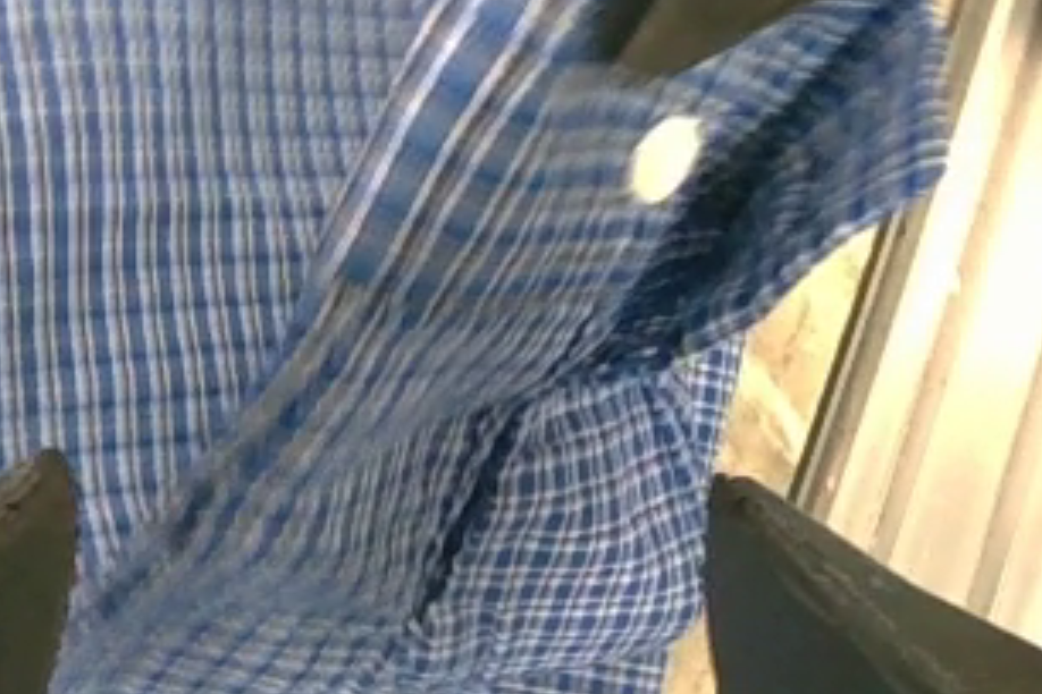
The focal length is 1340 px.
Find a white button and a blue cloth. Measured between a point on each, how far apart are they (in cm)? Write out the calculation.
White button: at (665, 154), depth: about 17.6 cm
Blue cloth: at (32, 130), depth: about 24.7 cm
Gap in the image plane: about 10.6 cm
Depth gap = 24.7 - 17.6 = 7.1 cm
Total distance = sqrt(gap in the image plane^2 + depth gap^2) = sqrt(10.6^2 + 7.1^2) = 12.8 cm
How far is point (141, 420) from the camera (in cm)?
26.3
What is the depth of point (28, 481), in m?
0.137
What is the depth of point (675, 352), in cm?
20.3
